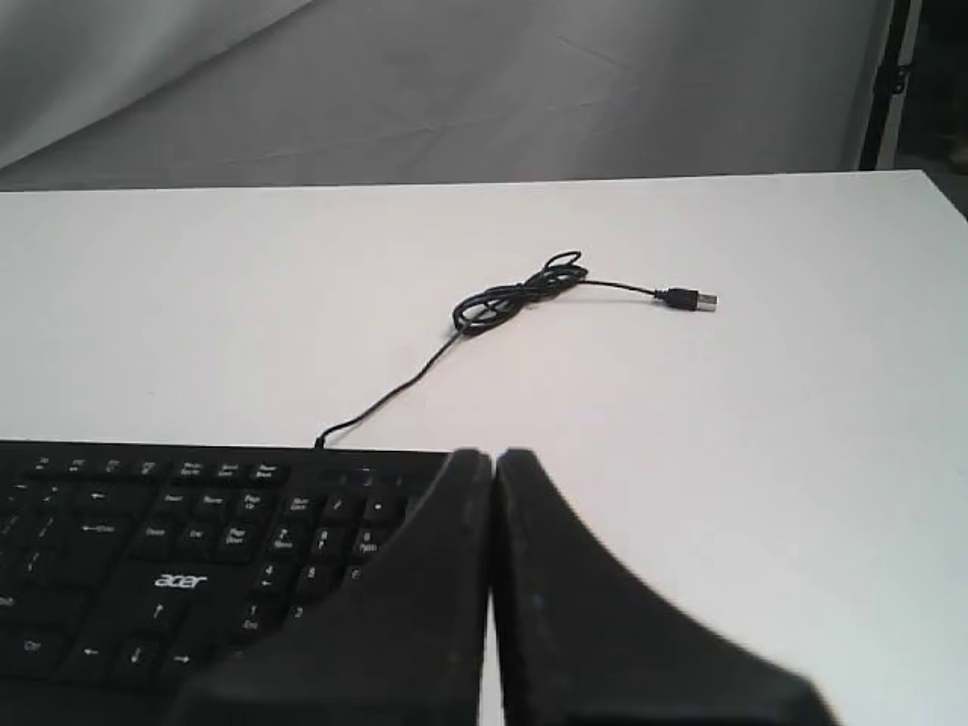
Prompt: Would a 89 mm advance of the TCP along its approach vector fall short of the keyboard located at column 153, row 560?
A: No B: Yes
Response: B

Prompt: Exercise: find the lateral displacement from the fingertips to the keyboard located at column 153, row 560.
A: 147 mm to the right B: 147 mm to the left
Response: B

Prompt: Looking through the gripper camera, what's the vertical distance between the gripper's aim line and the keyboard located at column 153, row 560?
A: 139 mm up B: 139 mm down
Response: B

